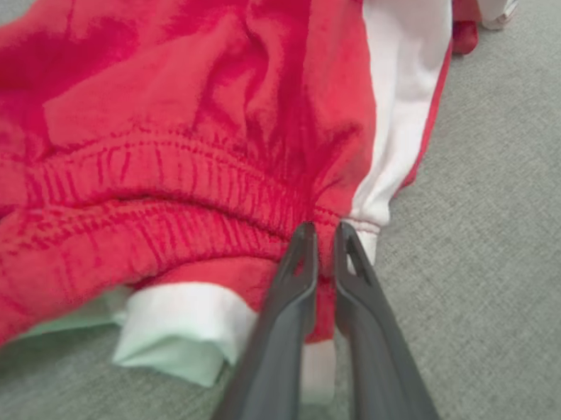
Quick one: depth of the spot at (535, 243)? Round it.
Approximately 0.13 meters.
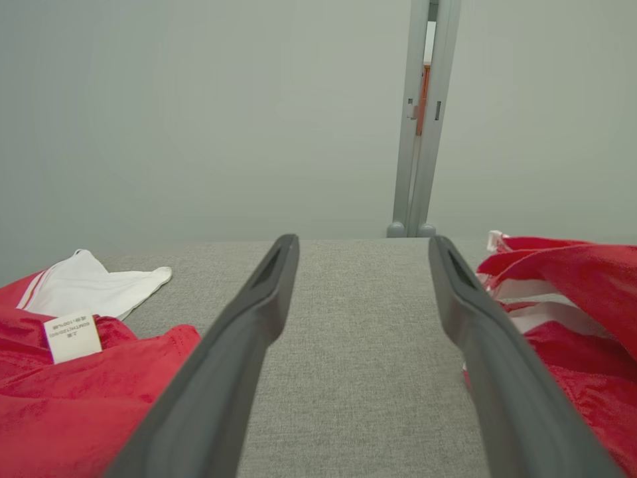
Quick one: depth of the spot at (234, 38)? Round it.
Approximately 0.54 meters.
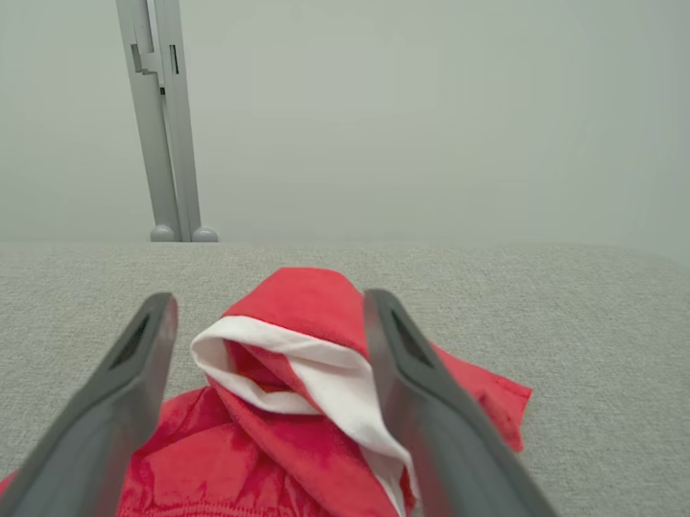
Quick one: depth of the shorts at (262, 481)? Round it.
Approximately 0.17 meters.
